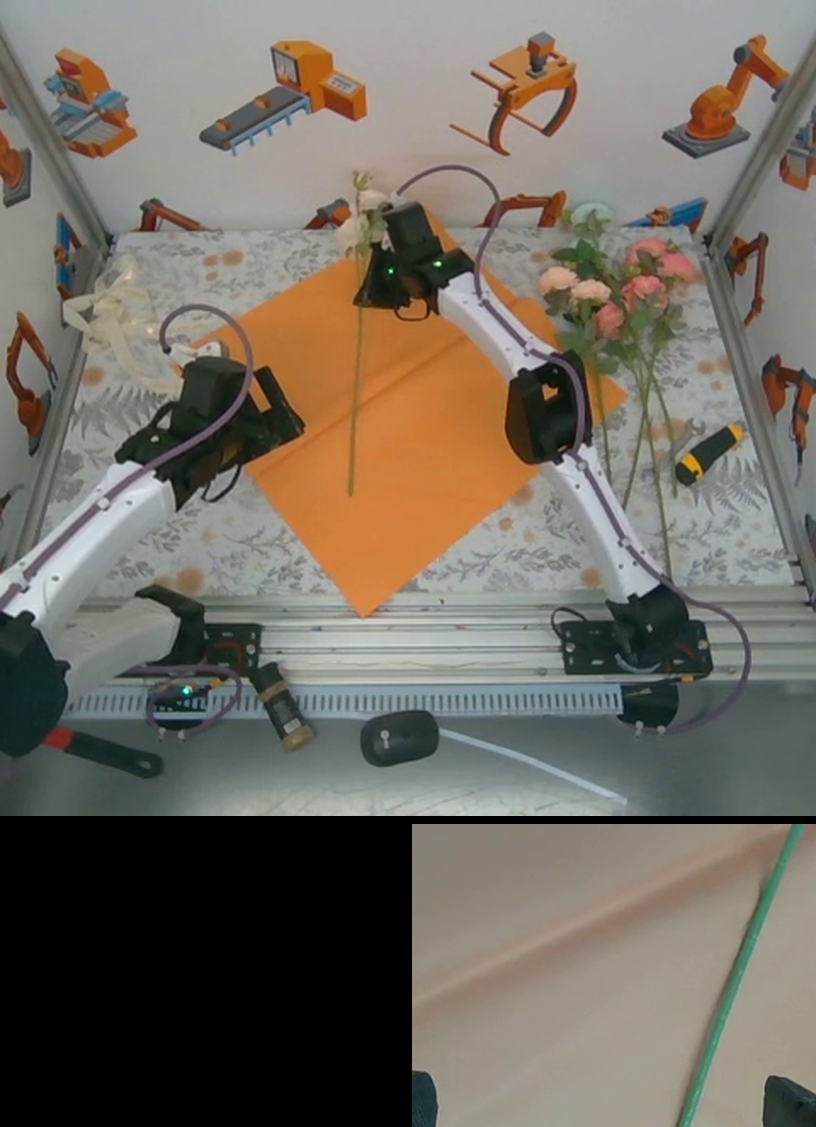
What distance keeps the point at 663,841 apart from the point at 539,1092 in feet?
0.400

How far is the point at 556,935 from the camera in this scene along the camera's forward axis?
0.248 m

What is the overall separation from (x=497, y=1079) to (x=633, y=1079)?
0.210ft

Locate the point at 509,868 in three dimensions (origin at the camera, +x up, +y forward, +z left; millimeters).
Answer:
(42, 237, 42)

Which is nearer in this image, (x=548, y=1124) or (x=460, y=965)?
(x=460, y=965)

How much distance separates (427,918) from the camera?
0.226 m

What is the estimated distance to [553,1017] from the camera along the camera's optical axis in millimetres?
252

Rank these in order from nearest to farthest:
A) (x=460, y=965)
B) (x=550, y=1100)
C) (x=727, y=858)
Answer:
(x=460, y=965) → (x=550, y=1100) → (x=727, y=858)

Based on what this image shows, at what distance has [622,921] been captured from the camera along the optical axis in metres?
0.260

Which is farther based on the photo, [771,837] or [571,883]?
[771,837]

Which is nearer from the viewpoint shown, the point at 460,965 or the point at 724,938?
the point at 460,965

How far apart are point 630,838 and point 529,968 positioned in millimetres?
71

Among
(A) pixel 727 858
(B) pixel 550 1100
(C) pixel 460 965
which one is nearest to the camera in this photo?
(C) pixel 460 965

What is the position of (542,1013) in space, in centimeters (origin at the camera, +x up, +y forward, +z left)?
(-1.7, 25.0, 3.0)

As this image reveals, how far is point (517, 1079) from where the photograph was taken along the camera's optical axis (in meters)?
0.248

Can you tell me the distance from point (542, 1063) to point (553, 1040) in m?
0.011

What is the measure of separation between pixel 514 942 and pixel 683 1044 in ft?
0.312

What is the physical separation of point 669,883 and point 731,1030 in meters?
0.079

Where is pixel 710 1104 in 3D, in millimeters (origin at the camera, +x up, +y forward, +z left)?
(-64, 291, -48)

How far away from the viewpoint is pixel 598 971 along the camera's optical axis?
0.258 meters

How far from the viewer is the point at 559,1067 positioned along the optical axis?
25.6 cm

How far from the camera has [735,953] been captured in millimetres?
286

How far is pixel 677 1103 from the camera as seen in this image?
28.3 cm
